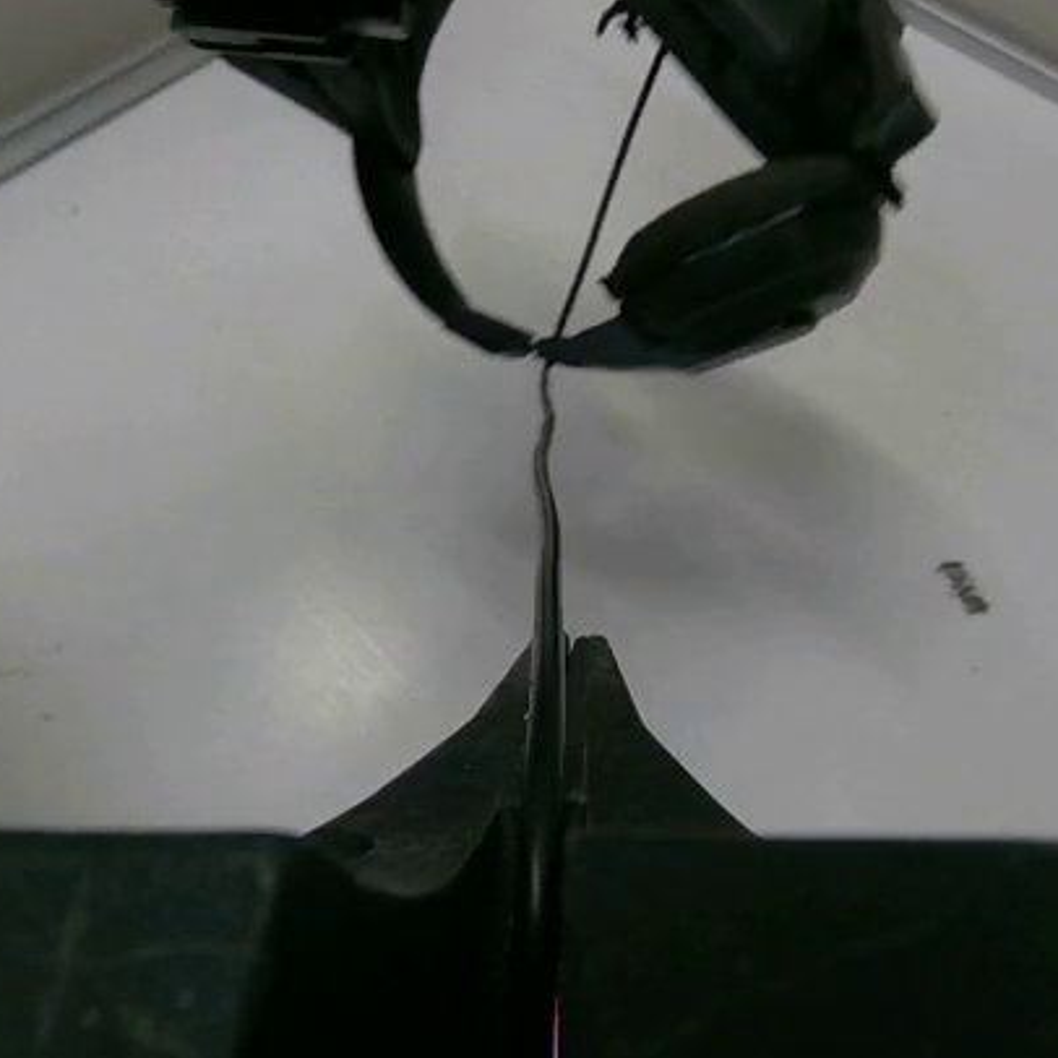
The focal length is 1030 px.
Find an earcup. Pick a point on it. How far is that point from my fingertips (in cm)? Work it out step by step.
Where the fingertips would meet: at (569, 658), depth ≈ 14.9 cm
Earcup: at (762, 254), depth ≈ 31.4 cm
Ahead = object depth - fingertip depth = 31.4 - 14.9 = 16.5 cm
Right of the fingertips ≈ 5.3 cm
Down from the fingertips ≈ -10.3 cm
Straight-line distance = √(ahead² + right² + down²) = √(16.5² + 5.3² + (-10.3)²) = 20.2 cm
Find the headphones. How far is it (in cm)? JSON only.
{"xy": [785, 40], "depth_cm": 31.0}
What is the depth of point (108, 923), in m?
0.032
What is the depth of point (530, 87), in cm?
61.8
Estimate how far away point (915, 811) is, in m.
0.411
